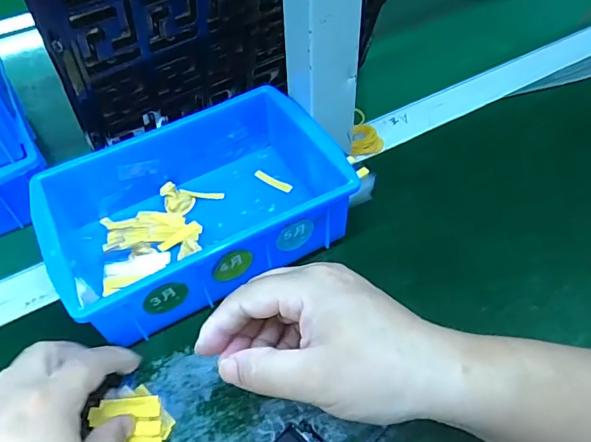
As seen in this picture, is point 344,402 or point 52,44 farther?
point 52,44

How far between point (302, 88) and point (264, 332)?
18.7 cm

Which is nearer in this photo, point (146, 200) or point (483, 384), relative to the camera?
point (483, 384)

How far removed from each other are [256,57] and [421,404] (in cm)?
33.1

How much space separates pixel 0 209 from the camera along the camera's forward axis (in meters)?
0.373

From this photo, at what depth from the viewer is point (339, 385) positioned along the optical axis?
19.8cm

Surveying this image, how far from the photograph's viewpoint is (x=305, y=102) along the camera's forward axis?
1.189 ft

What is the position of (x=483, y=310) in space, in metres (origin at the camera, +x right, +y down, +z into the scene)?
(0.129, 0.062, 0.329)

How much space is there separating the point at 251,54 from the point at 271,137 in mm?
76

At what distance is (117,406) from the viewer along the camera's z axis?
0.950 feet

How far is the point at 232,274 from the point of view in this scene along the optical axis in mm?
319

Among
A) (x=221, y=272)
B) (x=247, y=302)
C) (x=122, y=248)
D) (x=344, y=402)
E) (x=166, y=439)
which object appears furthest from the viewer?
(x=122, y=248)

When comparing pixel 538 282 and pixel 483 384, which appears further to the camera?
pixel 538 282

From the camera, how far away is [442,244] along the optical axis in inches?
14.57

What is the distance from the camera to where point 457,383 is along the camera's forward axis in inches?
7.78

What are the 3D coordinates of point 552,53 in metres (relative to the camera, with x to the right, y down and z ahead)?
(0.294, -0.191, 0.546)

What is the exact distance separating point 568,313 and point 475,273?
0.211ft

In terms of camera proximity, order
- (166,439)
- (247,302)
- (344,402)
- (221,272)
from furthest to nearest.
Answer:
(221,272) > (166,439) > (247,302) > (344,402)

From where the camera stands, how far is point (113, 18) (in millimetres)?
308

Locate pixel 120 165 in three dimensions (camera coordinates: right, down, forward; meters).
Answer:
(-0.136, -0.043, 0.370)

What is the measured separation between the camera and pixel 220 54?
15.51 inches

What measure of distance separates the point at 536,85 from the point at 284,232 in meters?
0.336

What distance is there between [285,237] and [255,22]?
0.625ft
